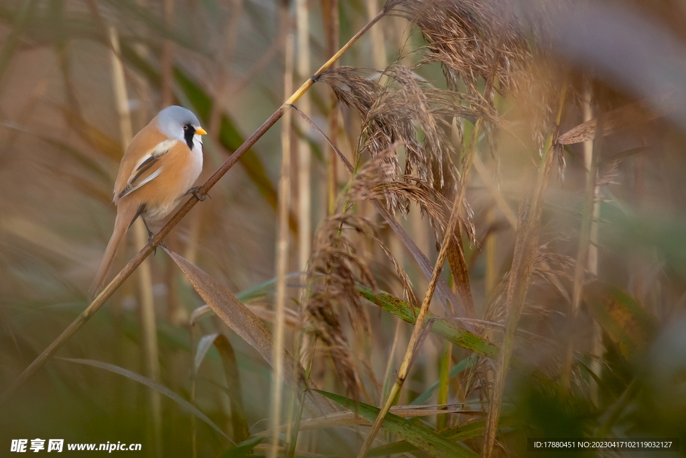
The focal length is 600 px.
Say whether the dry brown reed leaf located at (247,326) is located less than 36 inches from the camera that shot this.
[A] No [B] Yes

B

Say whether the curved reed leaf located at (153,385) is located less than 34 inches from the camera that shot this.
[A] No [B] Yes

B

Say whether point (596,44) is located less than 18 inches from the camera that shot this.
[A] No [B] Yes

B

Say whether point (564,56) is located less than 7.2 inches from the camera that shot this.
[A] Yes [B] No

B

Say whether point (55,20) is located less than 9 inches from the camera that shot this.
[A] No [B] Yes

A

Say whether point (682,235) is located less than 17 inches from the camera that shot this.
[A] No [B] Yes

B

